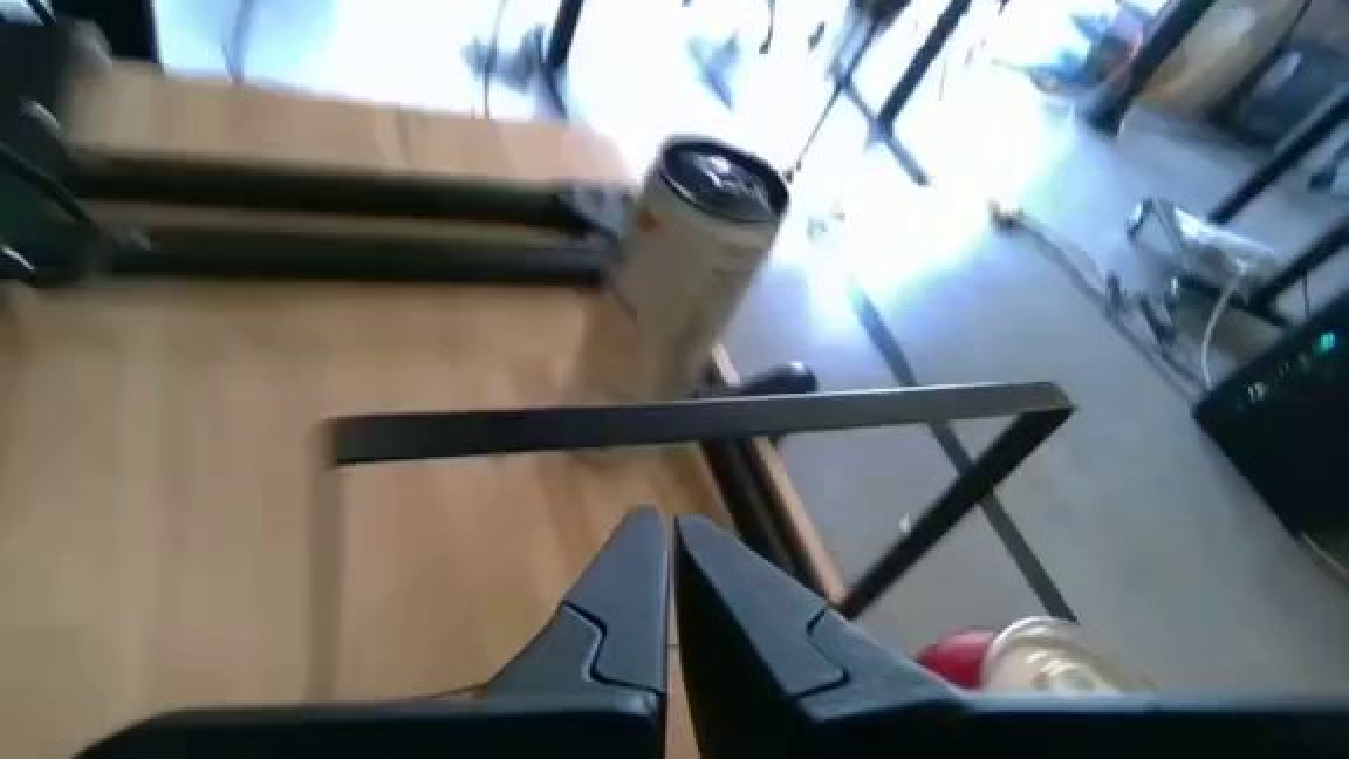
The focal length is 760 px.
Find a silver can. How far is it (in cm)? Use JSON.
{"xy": [710, 207], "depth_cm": 27.0}
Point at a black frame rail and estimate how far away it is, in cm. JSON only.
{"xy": [389, 436], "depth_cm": 13.8}
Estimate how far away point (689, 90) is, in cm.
263.0
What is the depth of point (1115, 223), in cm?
309.8
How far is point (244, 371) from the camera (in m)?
0.348
